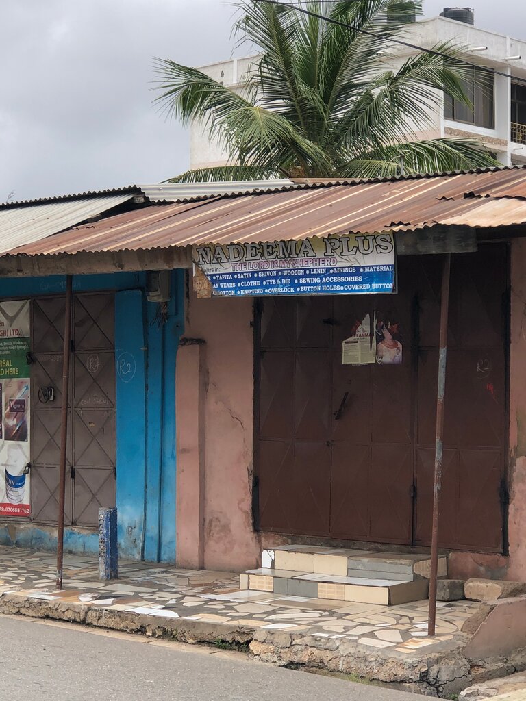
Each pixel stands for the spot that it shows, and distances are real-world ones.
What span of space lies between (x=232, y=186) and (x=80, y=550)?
4.03 metres

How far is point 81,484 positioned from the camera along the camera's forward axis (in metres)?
10.9

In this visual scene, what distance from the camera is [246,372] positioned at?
9672mm

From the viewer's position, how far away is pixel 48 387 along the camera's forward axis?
36.9 ft

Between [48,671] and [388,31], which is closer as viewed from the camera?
[48,671]

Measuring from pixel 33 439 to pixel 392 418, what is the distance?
4440 millimetres

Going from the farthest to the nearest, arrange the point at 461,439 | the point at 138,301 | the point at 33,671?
the point at 138,301 → the point at 461,439 → the point at 33,671

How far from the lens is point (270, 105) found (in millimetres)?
17281

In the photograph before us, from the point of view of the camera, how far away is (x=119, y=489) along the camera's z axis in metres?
10.6

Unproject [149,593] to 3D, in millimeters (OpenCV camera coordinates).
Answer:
(-922, 1974, 8562)

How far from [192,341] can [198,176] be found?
8.68 metres

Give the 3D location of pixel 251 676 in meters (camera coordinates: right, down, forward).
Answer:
(-0.07, 1.95, 6.30)

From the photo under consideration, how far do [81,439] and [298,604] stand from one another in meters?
3.82

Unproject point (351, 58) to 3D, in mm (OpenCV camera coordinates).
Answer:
(1391, -4616, 16641)

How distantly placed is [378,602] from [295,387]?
2.20m

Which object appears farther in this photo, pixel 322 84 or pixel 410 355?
pixel 322 84

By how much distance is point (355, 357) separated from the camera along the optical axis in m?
8.94

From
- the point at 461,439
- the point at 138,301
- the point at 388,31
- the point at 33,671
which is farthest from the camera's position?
the point at 388,31

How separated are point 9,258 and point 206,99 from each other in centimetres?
870

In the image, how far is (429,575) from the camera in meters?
8.23

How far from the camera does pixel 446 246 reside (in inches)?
266

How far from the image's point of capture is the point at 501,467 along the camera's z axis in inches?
320

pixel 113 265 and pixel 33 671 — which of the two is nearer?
pixel 33 671
